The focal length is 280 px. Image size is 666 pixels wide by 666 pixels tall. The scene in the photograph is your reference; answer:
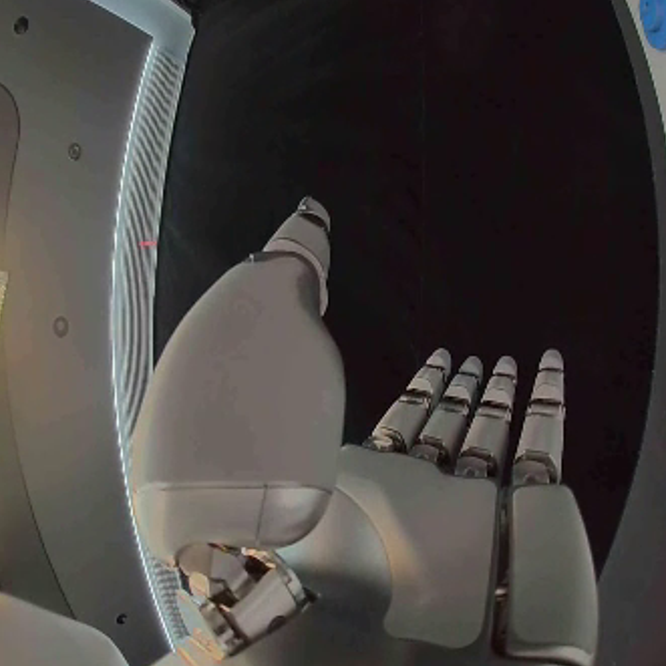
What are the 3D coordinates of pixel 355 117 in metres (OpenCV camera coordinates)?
(0.050, -0.433, 0.605)

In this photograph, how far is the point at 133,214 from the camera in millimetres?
1049

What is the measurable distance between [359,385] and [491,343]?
30.0 centimetres

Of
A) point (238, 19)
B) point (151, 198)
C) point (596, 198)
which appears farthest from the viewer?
point (151, 198)

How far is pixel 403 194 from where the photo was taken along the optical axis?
0.555m

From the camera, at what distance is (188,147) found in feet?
3.333

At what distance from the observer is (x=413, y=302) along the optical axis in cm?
55.9

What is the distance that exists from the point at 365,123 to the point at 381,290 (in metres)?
0.338

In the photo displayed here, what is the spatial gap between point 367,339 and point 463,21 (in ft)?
2.224

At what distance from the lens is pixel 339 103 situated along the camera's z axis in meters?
0.627

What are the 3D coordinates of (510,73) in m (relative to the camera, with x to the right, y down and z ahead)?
(0.381, -0.443, 0.403)

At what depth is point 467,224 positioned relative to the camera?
1.604ft

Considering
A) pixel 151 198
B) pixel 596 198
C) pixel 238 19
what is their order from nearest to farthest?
pixel 596 198
pixel 238 19
pixel 151 198

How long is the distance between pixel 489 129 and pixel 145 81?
1.524m

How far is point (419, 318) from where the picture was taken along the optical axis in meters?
0.554

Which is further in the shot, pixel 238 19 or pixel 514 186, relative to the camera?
pixel 238 19

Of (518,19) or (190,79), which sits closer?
(518,19)

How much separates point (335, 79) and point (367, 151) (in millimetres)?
232

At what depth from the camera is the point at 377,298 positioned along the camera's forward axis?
0.602m

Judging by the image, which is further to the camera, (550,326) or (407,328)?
(407,328)

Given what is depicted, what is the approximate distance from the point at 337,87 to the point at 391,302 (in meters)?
0.498

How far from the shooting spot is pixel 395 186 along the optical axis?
0.563 metres

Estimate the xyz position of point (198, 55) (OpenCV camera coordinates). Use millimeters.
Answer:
(-731, -1111, 1027)
